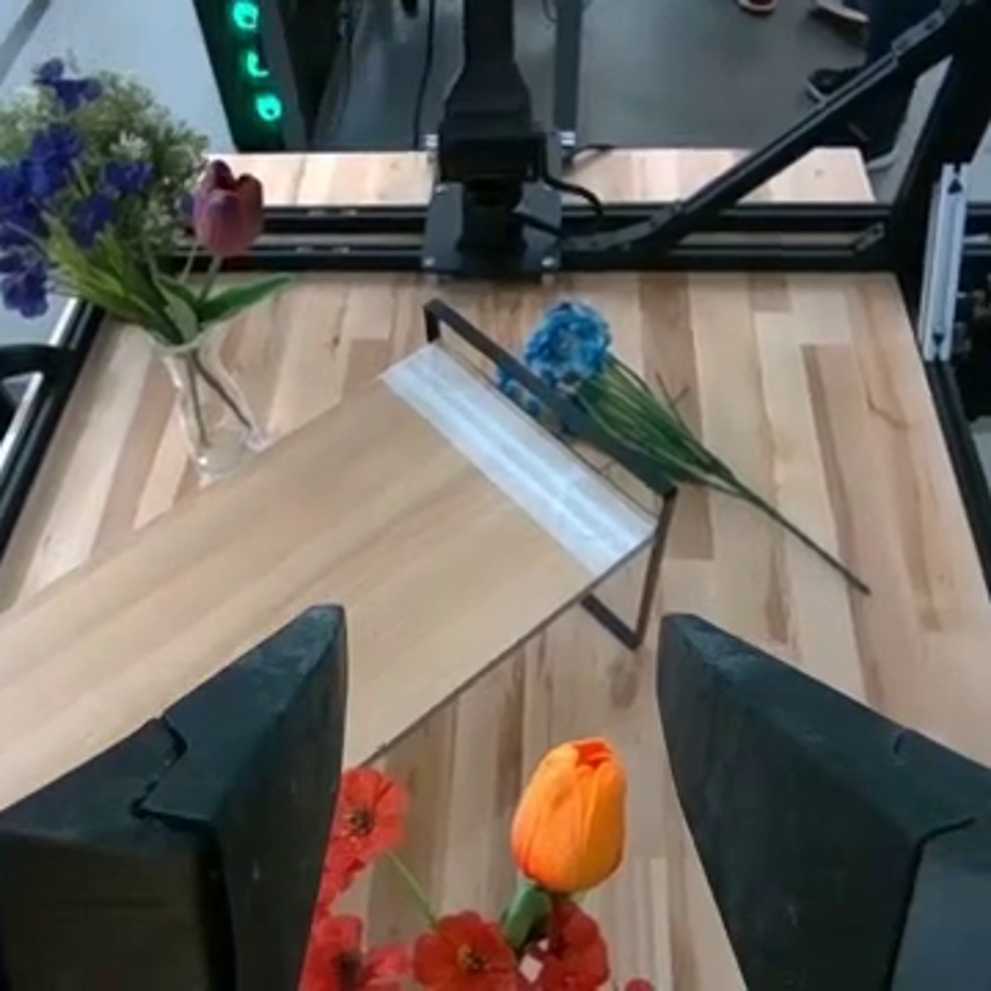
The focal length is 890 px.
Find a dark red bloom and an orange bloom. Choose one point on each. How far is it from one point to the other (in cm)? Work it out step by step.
Dark red bloom: pixel (229, 196), depth ≈ 43.4 cm
Orange bloom: pixel (568, 838), depth ≈ 25.4 cm
Offset across the image ≈ 28.2 cm
Depth offset = 43.4 - 25.4 = 18.0 cm
Straight-line distance = sqrt(offset across the image^2 + depth offset^2) = sqrt(28.2^2 + 18.0^2) = 33.5 cm
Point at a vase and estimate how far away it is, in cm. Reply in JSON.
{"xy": [218, 422], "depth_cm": 74.9}
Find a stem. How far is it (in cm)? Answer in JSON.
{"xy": [408, 890], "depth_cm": 53.2}
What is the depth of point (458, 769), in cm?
57.1
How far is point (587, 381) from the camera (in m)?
0.68
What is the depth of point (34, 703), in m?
0.46
